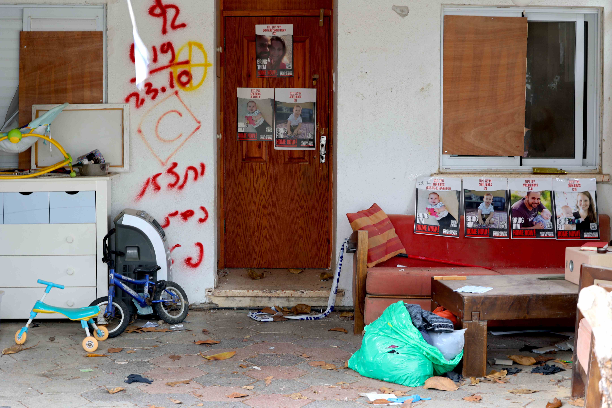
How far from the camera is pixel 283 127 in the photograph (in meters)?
5.11

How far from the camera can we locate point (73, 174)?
402 centimetres

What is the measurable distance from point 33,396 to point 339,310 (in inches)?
92.4

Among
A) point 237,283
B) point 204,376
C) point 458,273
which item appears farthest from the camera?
point 237,283

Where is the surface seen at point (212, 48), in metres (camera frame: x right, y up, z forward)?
(-0.75, 1.25, 4.36)

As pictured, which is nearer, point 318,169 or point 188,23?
point 188,23

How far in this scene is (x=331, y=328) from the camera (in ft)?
13.1

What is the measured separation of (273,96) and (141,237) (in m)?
1.87

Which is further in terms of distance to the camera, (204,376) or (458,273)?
(458,273)

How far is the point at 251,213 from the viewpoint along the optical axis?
206 inches

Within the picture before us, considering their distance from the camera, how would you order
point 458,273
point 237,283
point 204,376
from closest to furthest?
1. point 204,376
2. point 458,273
3. point 237,283

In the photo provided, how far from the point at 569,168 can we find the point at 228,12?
3.30 m

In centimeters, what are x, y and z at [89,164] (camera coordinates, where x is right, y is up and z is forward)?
(-162, 30, 407)

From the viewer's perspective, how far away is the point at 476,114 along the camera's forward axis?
14.5 ft

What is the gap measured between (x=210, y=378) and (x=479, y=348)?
4.91ft

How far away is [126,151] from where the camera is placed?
4.36 metres

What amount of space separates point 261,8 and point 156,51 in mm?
1203

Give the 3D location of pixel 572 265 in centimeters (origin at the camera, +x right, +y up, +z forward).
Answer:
(164, -38, 333)

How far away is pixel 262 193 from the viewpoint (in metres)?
5.22

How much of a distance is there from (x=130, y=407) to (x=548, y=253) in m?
3.25

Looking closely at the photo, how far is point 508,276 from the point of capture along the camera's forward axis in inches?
139

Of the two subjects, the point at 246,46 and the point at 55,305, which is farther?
the point at 246,46

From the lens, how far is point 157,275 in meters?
4.13
